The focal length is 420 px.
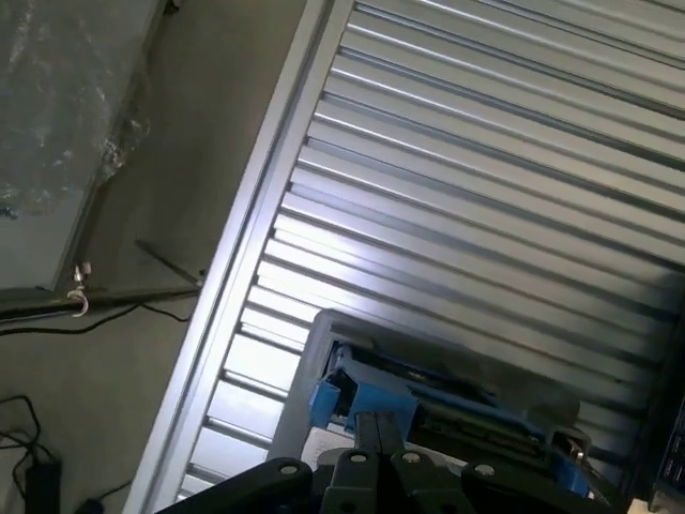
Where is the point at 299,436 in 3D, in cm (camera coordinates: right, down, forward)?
(-3.3, 13.3, 32.1)

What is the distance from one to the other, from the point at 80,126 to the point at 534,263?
112.5cm

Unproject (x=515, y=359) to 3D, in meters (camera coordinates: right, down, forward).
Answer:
(0.136, 0.076, 0.328)

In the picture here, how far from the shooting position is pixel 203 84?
4.050 feet

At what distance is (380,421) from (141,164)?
1.283 m

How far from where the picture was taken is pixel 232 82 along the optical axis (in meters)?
1.230

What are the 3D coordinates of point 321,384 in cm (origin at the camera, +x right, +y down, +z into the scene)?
(-0.8, 5.1, 17.6)

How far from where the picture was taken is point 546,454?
175 millimetres

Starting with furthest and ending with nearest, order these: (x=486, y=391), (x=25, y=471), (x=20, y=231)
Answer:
(x=25, y=471), (x=20, y=231), (x=486, y=391)

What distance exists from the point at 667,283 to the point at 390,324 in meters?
0.221

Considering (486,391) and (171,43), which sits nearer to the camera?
(486,391)

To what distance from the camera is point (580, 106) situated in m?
0.336

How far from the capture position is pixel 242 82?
1.229 meters

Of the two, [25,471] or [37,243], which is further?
[25,471]

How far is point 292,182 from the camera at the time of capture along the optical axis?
34.2 cm

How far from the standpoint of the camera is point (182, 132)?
1227mm

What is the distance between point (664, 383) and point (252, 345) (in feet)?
1.032

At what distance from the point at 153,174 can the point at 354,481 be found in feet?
4.233

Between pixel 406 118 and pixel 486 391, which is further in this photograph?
pixel 406 118

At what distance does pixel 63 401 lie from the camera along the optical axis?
3.920ft

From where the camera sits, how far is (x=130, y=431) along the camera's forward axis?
1181 millimetres

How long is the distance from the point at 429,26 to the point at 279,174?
174 millimetres

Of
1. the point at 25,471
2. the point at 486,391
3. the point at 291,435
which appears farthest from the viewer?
the point at 25,471
